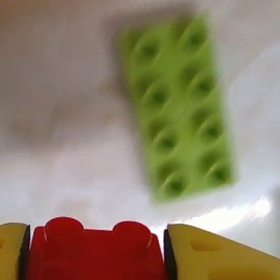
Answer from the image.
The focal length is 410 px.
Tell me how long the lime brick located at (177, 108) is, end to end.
62 millimetres
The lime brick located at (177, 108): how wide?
31 millimetres
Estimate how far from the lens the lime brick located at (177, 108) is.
143 millimetres
